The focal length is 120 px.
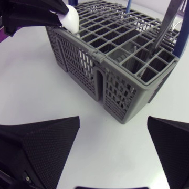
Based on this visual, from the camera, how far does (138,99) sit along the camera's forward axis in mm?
111

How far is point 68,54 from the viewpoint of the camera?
0.183 m

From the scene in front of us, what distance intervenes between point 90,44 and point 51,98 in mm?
147

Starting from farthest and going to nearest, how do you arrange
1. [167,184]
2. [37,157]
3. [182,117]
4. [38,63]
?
[38,63] > [182,117] > [167,184] > [37,157]

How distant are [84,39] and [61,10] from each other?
48 mm

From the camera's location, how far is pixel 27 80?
257mm

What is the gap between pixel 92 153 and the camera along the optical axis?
0.173 meters

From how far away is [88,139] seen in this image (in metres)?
0.185

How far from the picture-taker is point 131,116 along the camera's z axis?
0.565 ft

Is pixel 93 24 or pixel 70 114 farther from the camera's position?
pixel 70 114

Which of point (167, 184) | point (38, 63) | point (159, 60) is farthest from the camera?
point (38, 63)

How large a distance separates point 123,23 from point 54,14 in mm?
94

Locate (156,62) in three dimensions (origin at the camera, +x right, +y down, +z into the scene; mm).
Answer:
(61, -32, 106)

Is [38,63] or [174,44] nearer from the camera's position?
[174,44]

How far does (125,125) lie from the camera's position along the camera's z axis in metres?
0.193

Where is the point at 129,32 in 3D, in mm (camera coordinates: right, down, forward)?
(41, -77, 128)

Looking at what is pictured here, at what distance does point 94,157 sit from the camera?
0.170 m

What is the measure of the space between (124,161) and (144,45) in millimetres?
165

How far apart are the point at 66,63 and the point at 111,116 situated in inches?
4.97

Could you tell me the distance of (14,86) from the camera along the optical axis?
9.88 inches

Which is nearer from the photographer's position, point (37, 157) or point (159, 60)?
point (37, 157)

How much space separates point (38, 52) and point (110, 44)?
271mm

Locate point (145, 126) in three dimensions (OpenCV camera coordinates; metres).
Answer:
(0.086, 0.056, 0.188)
